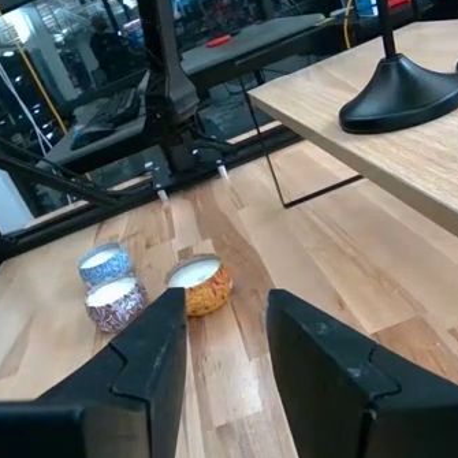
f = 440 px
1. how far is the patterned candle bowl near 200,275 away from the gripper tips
Roughly 0.303 m
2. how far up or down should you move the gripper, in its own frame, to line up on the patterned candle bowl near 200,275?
Down 0.128 m
